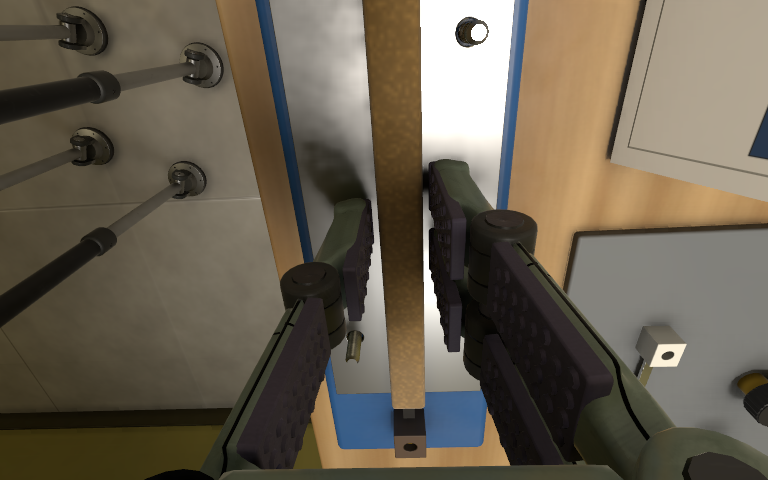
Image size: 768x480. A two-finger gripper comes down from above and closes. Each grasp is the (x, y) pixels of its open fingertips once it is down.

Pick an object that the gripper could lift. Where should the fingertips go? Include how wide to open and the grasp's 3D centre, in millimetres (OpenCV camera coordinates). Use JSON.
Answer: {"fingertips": [[622, 340], [687, 340]], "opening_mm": 39, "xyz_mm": [164, 61, 234]}

